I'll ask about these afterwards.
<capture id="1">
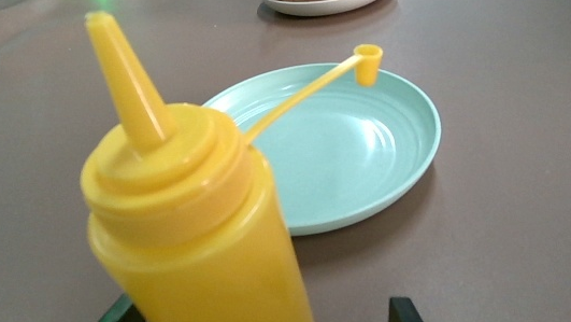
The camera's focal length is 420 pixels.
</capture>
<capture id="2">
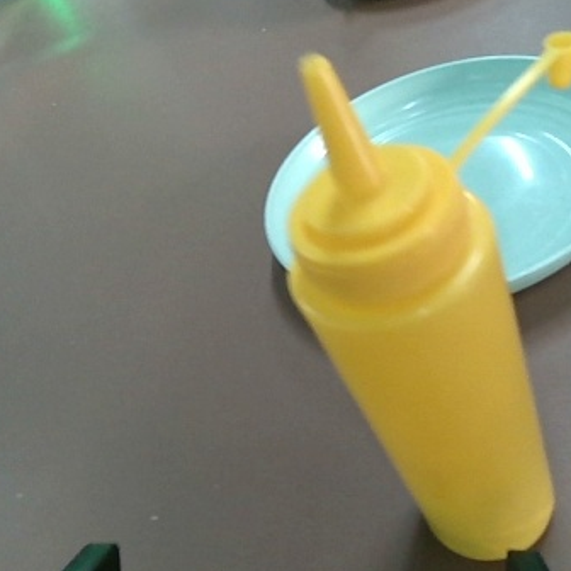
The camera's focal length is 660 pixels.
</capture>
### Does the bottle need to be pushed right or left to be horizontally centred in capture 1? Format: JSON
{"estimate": "right"}

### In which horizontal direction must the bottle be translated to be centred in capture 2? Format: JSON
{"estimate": "left"}

